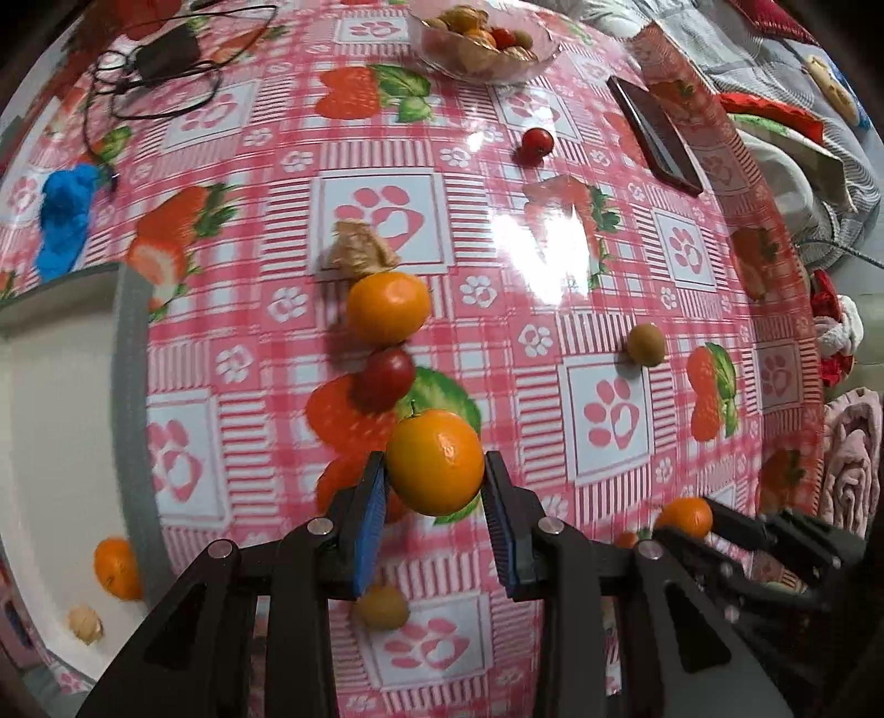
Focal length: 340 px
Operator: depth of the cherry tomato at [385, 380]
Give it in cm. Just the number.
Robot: 14.3
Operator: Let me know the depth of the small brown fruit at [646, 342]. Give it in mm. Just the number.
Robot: 171
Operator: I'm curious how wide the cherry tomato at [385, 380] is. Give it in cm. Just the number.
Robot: 2.2
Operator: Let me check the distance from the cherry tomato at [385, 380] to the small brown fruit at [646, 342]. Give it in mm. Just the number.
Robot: 149
